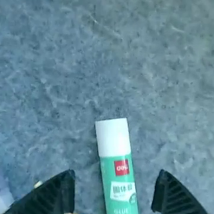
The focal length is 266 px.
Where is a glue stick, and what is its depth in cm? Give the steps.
Location: (118, 187)
Edges: (103, 191), (134, 187)
Size in pixels = √((134 − 103)² + (191 − 187)²) = 31 px
Physical size ≈ 1.9 cm
Depth = focal length × physical size ÷ size in pixels = 266 × 1.9 ÷ 31 = 16.3 cm
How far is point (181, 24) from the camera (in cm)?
17.5
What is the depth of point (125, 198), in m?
0.156
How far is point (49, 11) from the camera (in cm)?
17.7
